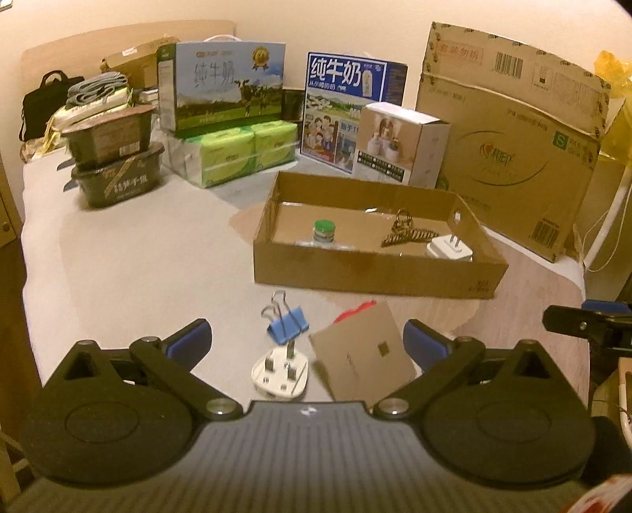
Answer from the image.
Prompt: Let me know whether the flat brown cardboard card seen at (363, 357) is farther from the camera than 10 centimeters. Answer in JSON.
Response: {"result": true}

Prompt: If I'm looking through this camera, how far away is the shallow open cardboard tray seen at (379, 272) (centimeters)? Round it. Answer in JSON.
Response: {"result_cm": 34}

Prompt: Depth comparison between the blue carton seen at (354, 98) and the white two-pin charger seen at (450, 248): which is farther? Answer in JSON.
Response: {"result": "blue carton"}

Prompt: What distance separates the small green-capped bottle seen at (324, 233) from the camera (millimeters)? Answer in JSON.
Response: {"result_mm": 410}

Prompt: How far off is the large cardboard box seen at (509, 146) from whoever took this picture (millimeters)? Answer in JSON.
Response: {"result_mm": 437}

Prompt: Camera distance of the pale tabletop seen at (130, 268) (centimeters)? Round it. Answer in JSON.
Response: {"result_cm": 35}

